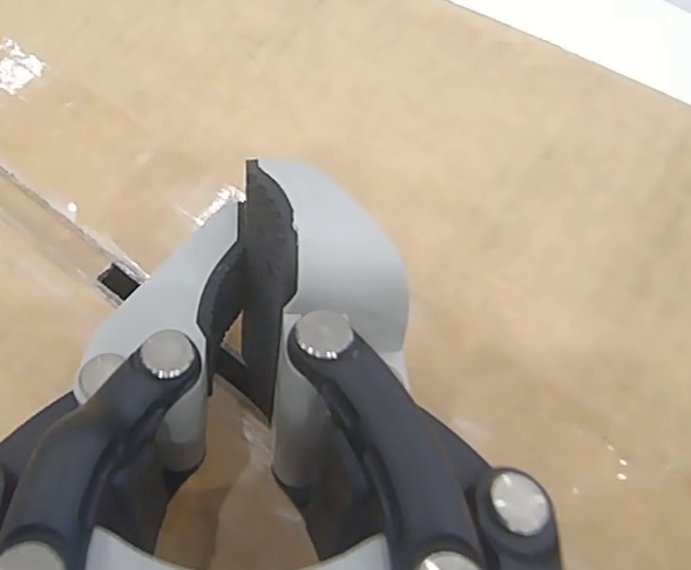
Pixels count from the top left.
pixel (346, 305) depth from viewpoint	0.098 m
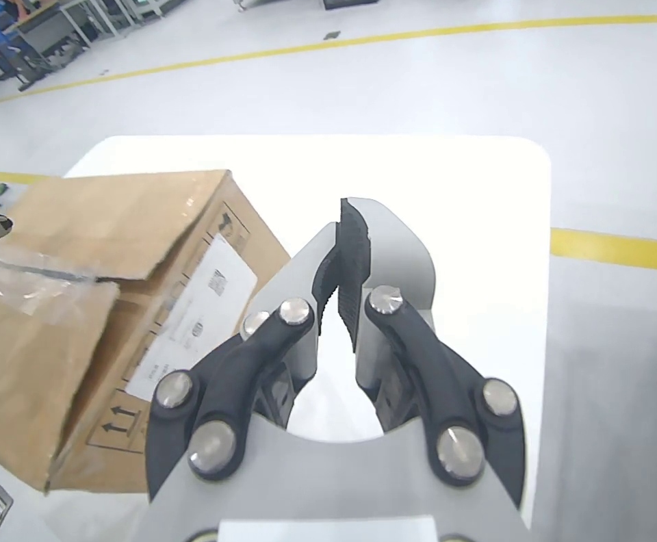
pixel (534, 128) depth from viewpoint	1.169 m
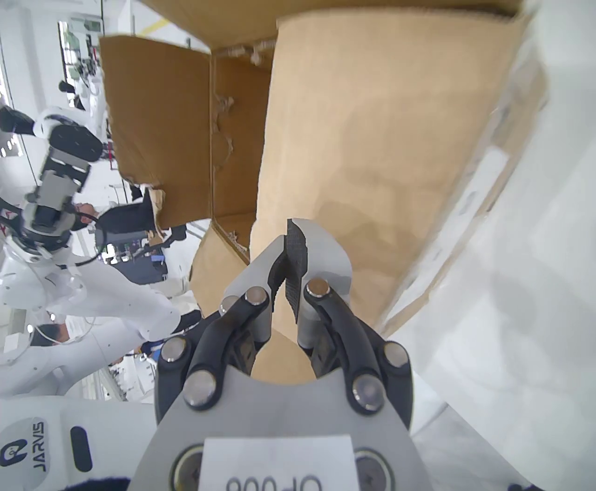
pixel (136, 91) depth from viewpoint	0.230 m
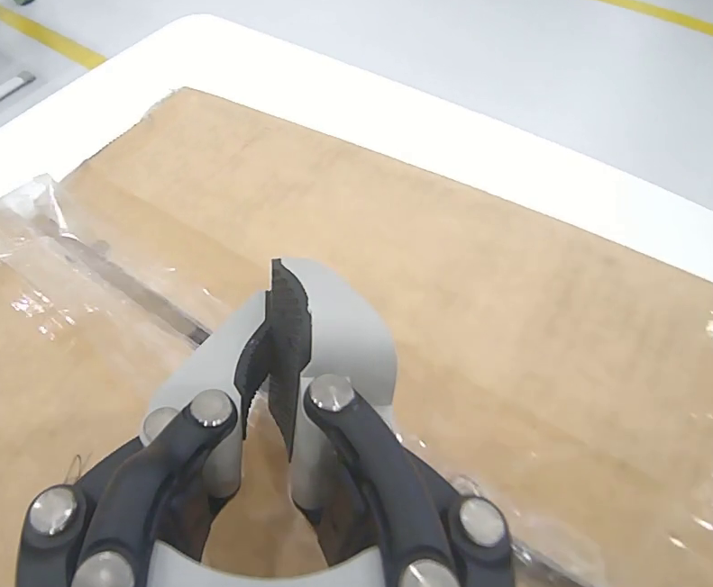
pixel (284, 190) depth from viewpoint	0.195 m
